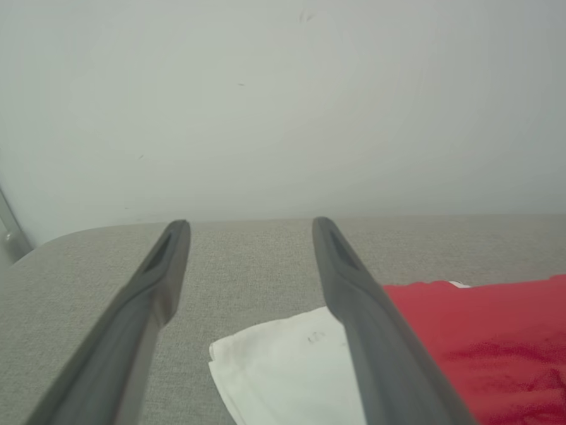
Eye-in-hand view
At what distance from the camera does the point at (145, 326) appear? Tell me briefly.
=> Approximately 2.7 in.
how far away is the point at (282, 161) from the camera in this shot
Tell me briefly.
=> Looks like 22.2 in.
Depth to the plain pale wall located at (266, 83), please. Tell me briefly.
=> That's 19.7 in.
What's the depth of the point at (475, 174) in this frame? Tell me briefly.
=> The camera is 22.5 in from the point at (475, 174).
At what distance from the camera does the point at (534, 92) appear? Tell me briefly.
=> Close to 19.9 in.
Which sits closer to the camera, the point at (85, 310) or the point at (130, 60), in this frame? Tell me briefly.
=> The point at (85, 310).
